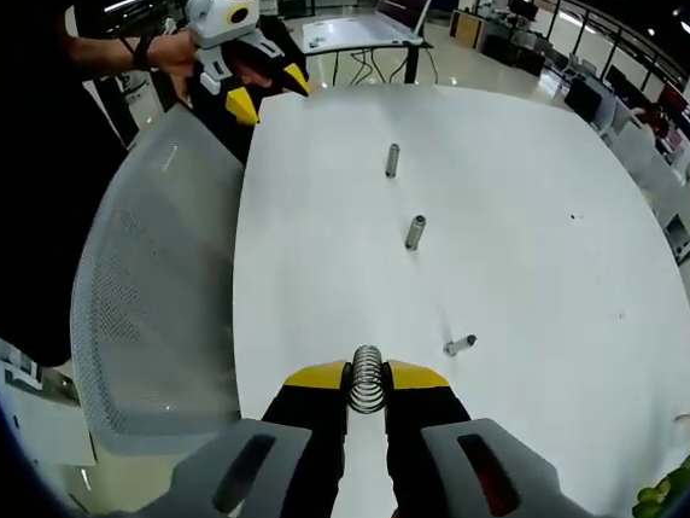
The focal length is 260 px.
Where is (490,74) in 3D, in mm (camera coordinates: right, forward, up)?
(2038, 2500, 2653)

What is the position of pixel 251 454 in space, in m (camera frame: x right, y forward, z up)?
(-0.024, 0.047, -0.049)

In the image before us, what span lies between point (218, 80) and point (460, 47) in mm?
5253

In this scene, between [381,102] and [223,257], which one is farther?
[381,102]

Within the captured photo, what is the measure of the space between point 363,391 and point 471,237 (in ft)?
0.945

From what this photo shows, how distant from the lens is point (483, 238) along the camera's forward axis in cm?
32.0

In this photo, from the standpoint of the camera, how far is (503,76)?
99.81 inches

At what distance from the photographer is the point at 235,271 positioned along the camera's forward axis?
0.309m

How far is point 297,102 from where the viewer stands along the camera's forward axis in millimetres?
510

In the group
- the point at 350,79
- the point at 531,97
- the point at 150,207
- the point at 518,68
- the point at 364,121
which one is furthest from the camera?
the point at 518,68

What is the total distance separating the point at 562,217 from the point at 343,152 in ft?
1.378

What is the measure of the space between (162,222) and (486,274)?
1.414 ft

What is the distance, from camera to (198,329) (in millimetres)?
275

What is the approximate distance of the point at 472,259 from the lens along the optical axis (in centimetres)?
30.7

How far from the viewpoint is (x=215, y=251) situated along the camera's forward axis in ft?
1.136

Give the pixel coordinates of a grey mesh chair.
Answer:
[158, 296]

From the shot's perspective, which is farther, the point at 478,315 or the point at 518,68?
the point at 518,68

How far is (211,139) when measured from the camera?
34.6cm
